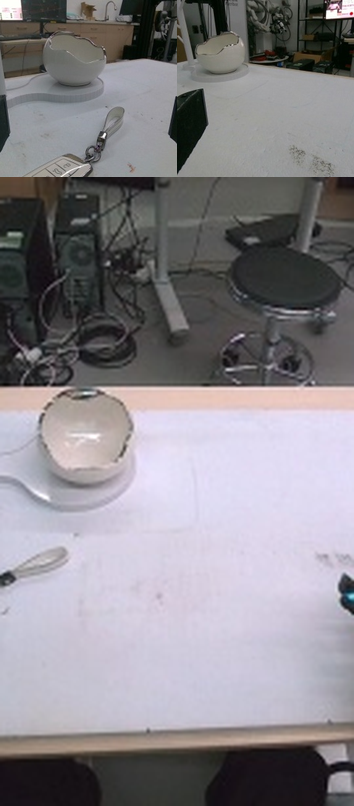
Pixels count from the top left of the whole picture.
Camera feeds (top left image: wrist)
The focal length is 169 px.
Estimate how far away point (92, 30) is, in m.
3.009
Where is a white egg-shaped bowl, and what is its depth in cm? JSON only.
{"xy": [75, 58], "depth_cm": 30.7}
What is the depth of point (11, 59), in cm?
232.5
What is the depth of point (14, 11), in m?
1.632
